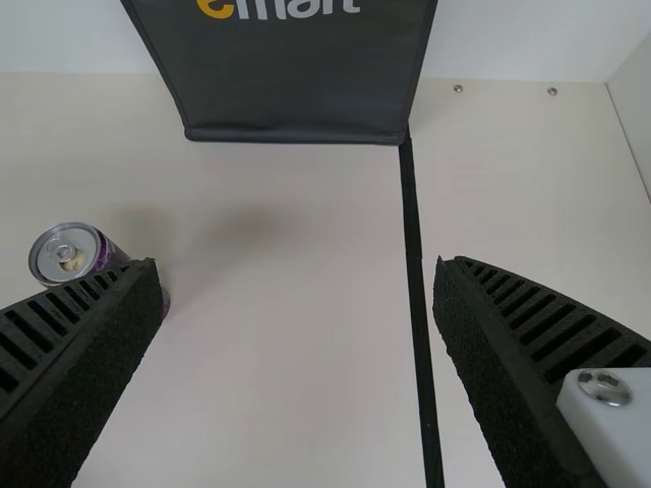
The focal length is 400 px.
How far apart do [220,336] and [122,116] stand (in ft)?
1.143

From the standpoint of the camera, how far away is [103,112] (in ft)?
1.826

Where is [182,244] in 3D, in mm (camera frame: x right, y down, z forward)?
(-170, 1, 473)

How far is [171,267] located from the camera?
46.1 centimetres

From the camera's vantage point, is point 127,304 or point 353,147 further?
point 353,147

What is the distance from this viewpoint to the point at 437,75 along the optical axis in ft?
1.935

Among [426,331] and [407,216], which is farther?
[407,216]

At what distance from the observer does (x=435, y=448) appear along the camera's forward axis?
15.15 inches

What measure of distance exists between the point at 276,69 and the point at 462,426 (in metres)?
0.417

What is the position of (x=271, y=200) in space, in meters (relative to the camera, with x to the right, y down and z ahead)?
(-0.069, -0.053, 0.500)

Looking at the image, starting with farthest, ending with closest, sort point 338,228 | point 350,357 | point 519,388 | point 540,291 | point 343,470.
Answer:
point 338,228, point 350,357, point 343,470, point 540,291, point 519,388

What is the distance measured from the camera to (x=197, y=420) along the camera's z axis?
0.393 metres

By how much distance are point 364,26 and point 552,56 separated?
33.1 cm

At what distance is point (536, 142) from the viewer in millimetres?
545

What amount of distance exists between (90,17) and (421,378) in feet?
1.959

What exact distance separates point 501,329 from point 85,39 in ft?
2.145

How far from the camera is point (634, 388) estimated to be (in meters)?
0.060

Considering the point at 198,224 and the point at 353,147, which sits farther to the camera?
the point at 353,147

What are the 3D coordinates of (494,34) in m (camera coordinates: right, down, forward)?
(0.224, -0.278, 0.526)

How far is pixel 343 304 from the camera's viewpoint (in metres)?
0.445

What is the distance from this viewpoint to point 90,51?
0.554m

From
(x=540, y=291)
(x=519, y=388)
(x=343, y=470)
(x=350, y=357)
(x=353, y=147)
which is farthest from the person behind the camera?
(x=353, y=147)

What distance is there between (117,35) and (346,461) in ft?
1.946
